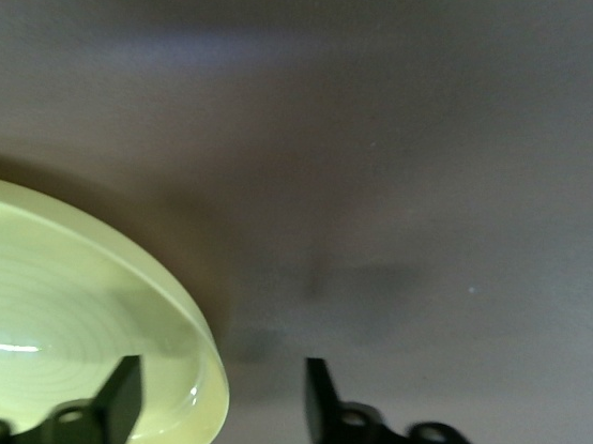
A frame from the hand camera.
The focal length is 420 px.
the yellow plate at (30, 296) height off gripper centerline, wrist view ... 3.5 centimetres up
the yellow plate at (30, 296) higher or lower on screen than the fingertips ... higher
